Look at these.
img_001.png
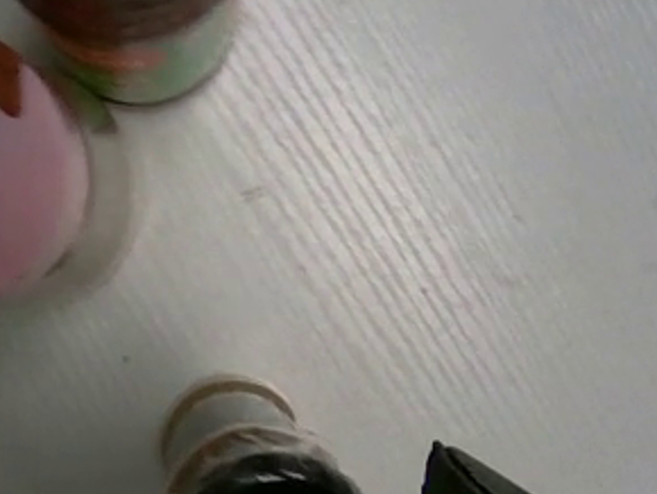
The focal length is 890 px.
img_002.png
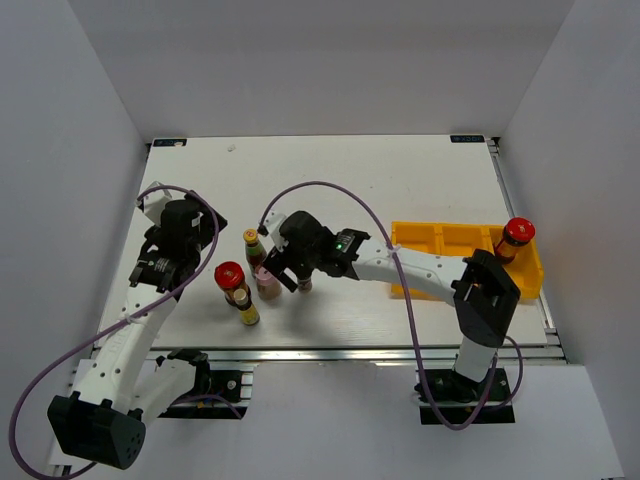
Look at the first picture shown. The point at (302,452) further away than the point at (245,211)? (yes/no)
No.
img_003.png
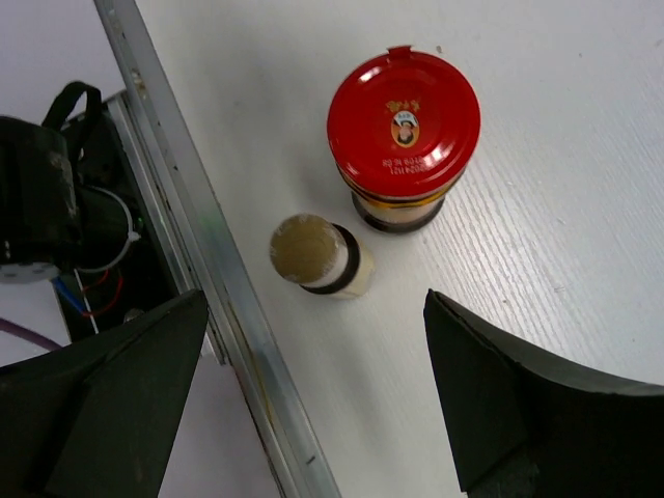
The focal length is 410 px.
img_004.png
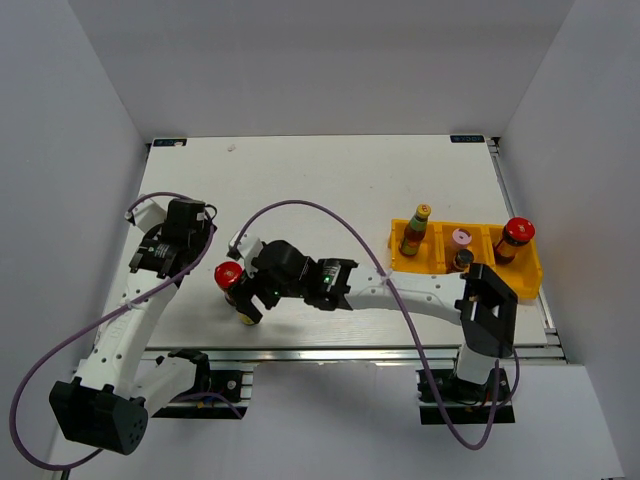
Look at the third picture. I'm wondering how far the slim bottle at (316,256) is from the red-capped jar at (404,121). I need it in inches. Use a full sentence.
The direct distance between the red-capped jar at (404,121) and the slim bottle at (316,256) works out to 2.8in.
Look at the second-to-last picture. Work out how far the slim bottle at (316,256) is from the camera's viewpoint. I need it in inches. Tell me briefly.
The slim bottle at (316,256) is at a depth of 6.1in.
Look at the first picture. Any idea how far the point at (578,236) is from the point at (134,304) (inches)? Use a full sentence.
The distance from the point at (578,236) to the point at (134,304) is 5.2in.
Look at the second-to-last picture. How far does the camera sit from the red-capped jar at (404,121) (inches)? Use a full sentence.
Seen from the camera, the red-capped jar at (404,121) lies at a depth of 6.8in.
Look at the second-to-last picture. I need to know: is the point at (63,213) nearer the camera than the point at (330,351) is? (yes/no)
Yes.
